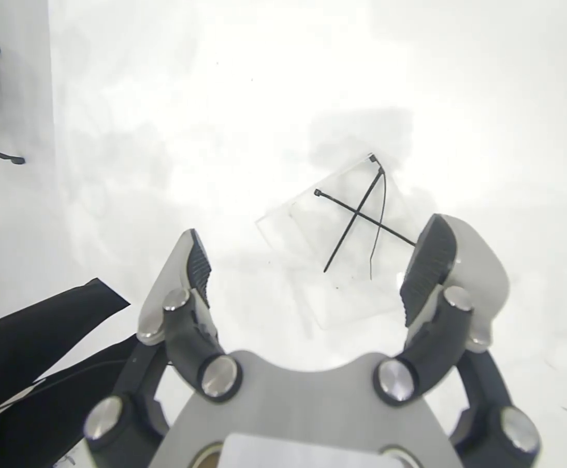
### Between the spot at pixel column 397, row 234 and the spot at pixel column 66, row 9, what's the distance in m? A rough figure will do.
0.36

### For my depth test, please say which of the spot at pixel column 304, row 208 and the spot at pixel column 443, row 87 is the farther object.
spot at pixel column 304, row 208

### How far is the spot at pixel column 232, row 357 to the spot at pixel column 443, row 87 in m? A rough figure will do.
0.17

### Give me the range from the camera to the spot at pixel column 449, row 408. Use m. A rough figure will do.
0.19

